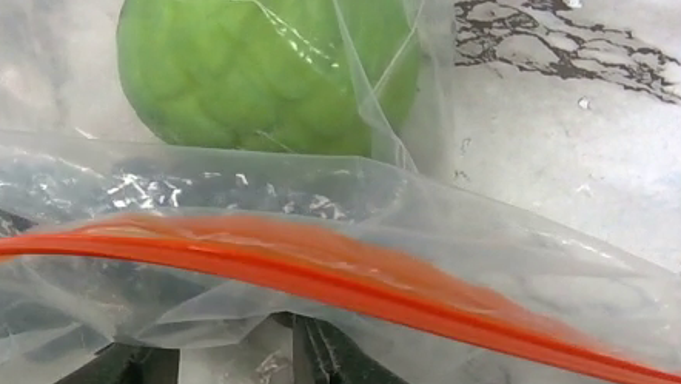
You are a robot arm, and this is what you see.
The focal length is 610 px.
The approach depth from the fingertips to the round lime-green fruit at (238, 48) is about 3.1 cm.
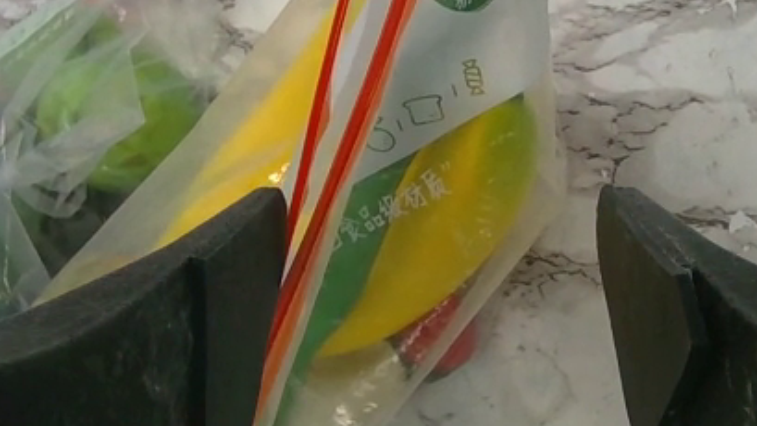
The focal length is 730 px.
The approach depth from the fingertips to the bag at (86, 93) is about 12.2 cm.
